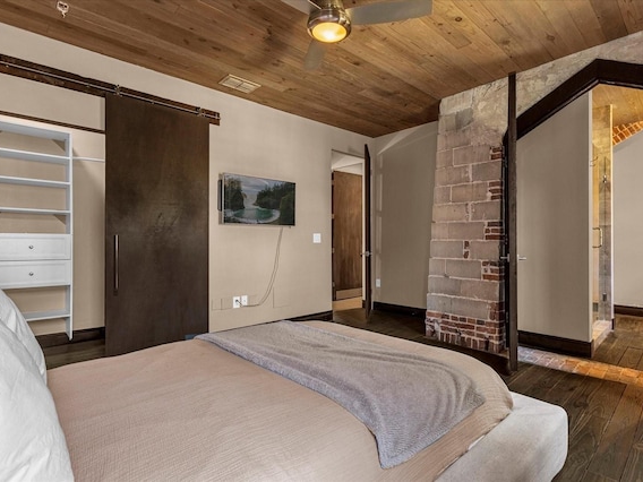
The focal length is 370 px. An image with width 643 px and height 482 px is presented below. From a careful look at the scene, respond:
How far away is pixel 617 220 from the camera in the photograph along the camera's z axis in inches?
202

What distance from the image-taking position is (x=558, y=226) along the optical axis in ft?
11.6

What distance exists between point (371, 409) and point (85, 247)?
3279mm

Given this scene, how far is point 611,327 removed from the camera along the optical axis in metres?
4.21

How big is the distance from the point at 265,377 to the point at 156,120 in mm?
3062

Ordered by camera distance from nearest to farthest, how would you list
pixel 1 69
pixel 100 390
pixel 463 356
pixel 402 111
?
pixel 100 390, pixel 463 356, pixel 1 69, pixel 402 111

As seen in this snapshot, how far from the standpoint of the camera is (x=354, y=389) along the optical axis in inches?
46.3

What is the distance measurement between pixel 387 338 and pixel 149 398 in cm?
109

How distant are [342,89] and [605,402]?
3528 millimetres

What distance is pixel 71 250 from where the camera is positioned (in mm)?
3121

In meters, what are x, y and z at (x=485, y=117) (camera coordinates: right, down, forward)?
(1.66, -1.25, 3.64)

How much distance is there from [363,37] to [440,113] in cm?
158

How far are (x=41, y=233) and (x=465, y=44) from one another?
3.80m

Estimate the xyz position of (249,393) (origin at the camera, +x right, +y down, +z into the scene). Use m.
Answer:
(-0.23, 0.48, 1.18)

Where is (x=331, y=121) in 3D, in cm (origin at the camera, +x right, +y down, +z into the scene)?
(14, -161, 496)

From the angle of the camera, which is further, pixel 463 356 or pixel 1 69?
pixel 1 69

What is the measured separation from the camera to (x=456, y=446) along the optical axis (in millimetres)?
1213

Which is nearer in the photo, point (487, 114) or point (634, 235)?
point (487, 114)

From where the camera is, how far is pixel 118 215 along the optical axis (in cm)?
330

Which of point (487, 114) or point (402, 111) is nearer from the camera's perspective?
point (487, 114)

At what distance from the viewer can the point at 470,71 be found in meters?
3.43

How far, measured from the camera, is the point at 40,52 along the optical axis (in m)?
3.03

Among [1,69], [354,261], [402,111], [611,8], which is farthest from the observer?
[354,261]
